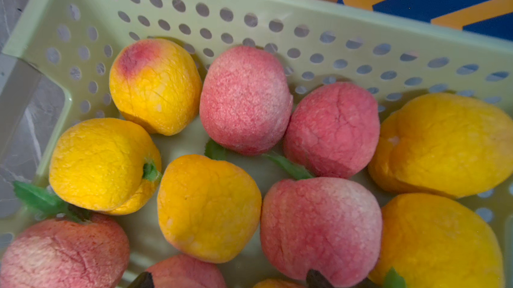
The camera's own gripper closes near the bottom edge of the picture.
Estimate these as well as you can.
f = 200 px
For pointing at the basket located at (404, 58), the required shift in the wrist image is up.
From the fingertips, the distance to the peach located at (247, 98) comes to 9.1 cm.
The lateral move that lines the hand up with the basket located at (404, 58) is 9.6 cm right.
